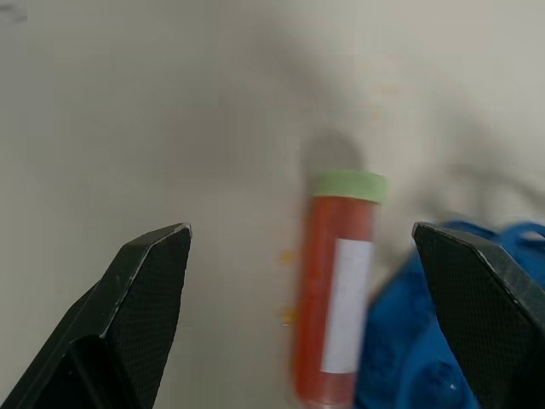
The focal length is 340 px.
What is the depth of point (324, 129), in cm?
17.4
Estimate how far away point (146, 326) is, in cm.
6.8
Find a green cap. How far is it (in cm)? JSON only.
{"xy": [341, 183], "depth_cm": 15.4}
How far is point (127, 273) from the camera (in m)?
0.066
